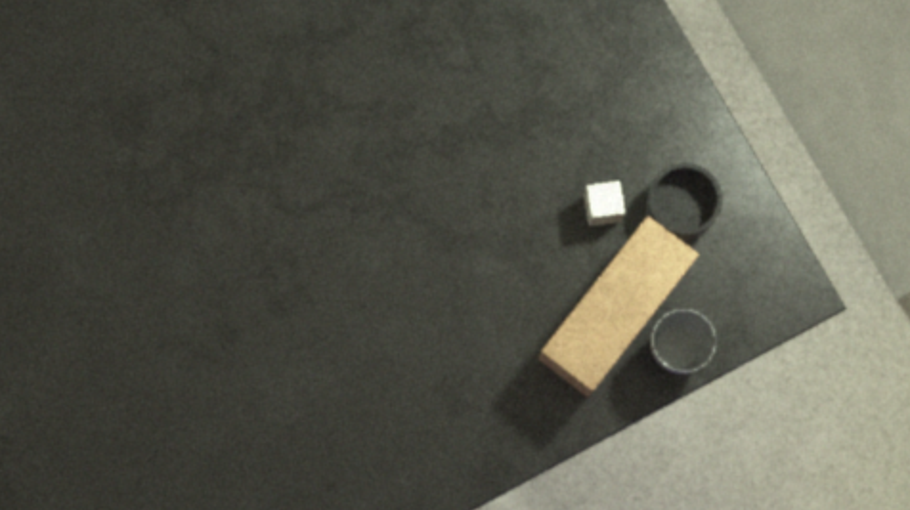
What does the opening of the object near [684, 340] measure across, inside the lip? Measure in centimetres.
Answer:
5 cm
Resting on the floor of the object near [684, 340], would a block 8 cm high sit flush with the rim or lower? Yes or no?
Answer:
no
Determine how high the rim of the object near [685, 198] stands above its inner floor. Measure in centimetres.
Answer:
2 cm
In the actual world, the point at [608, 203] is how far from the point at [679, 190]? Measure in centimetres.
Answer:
8 cm
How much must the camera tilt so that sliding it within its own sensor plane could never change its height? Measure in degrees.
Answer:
14°
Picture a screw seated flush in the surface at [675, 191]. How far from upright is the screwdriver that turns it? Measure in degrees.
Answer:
0°
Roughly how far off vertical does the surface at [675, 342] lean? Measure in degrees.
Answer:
90°
